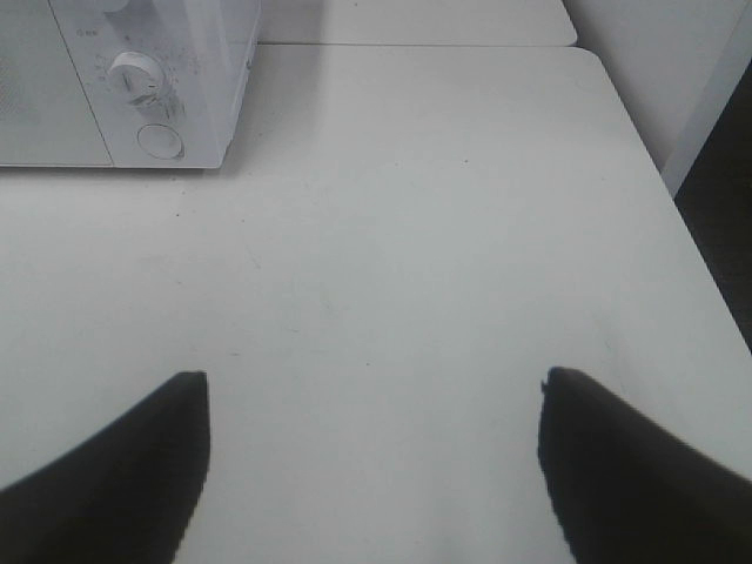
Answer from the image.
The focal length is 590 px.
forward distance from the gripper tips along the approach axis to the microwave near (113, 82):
35.3 cm
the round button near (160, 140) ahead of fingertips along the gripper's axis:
39.6 cm
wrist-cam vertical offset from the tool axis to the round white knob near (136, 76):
up 4.2 cm
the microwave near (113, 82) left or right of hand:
left
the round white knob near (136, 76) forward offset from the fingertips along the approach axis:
35.0 cm
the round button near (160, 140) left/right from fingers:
left 17.1 cm
